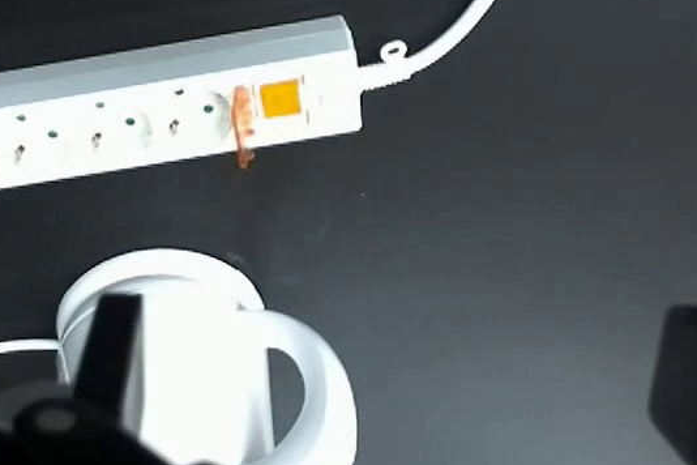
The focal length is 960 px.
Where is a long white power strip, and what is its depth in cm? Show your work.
Location: (153, 105)
Opposite edges: (36, 67), (55, 179)
Apparent span = √((55 - 36)² + (179 - 67)²) = 114 px
Actual span ≈ 5.9 cm
Depth = focal length × actual span / apparent span = 960 × 5.9 / 114 = 49.7 cm
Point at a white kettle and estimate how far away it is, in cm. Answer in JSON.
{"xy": [200, 401], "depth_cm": 51.1}
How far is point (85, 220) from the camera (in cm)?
57.4
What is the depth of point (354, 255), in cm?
60.8
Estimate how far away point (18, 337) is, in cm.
63.4
